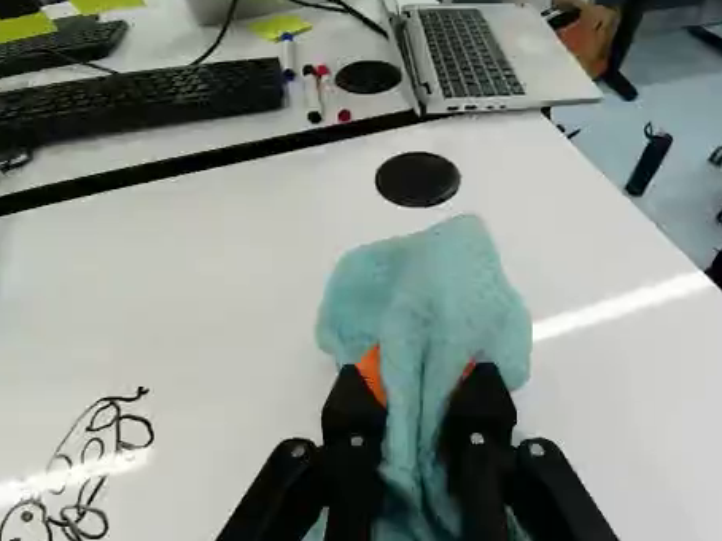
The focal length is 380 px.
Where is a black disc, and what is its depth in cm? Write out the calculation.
Position in the image: (415, 179)
Endpoints: (376, 179), (460, 179)
Span in pixels = 460 - 376 = 84 px
Physical span ≈ 8.9 cm
Distance = focal length * physical span / span in pixels = 380 * 8.9 / 84 = 40.3 cm
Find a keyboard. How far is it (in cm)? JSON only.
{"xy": [471, 66], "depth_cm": 51.1}
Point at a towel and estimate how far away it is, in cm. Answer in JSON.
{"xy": [433, 333], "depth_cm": 13.4}
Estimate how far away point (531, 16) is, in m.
0.607
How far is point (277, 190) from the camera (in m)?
0.396
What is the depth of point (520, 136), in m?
0.446
